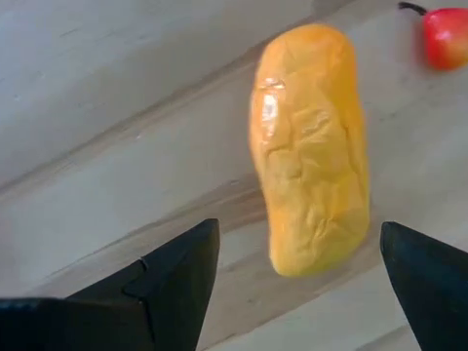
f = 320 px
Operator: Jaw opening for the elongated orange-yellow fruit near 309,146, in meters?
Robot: 0.049
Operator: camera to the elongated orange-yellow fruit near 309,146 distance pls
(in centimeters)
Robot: 12.9
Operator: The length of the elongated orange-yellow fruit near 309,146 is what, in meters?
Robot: 0.110
